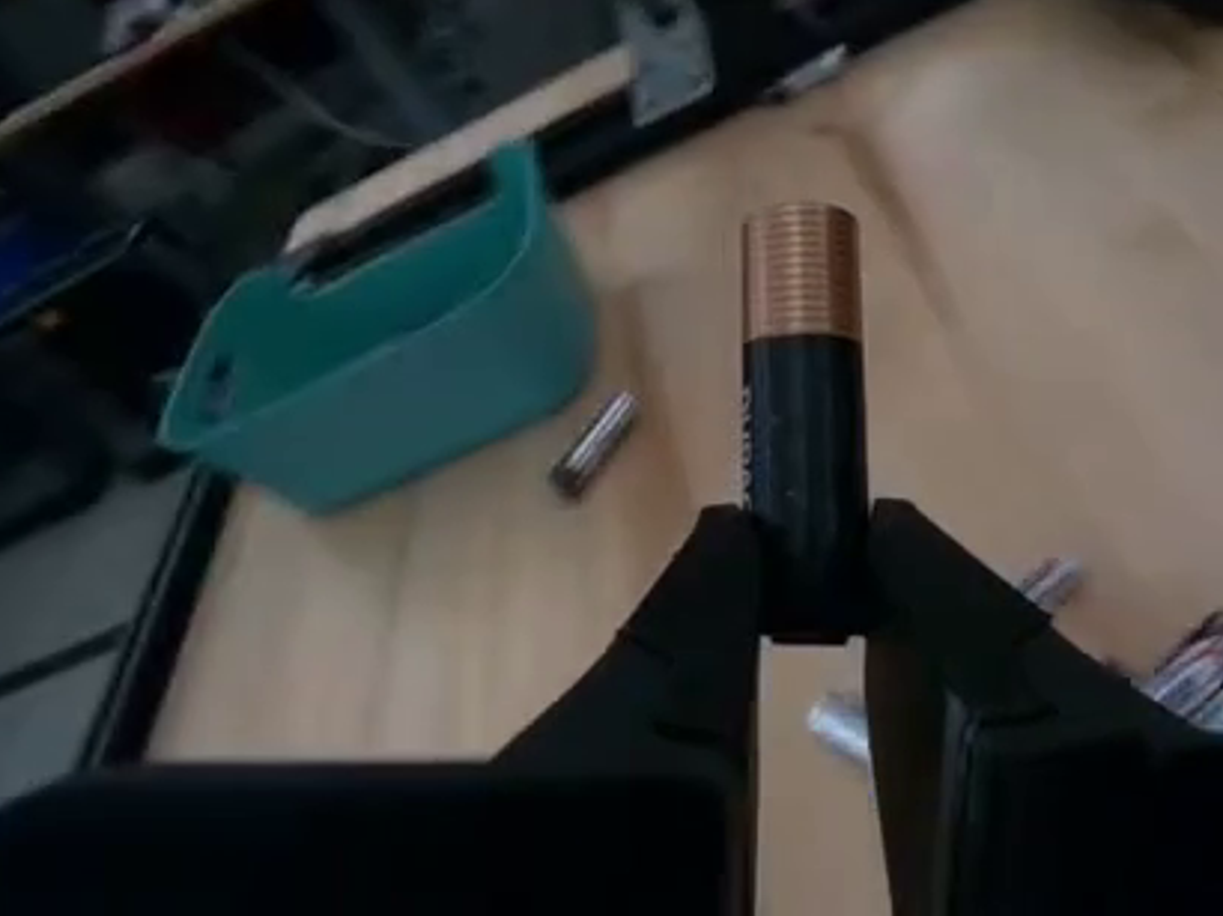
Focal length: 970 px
Query: Suppose the image is cut down the middle and the two halves trade places. Would the teal bin at (368,365) then sit in the right-hand half? Answer in JSON.
Result: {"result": "yes"}
Query: If a marble started at the black-and-copper battery at (806,452) and rolled straight toward the right edge of the photo, would it cross the photo's centre line? Answer in JSON.
Result: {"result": "no"}
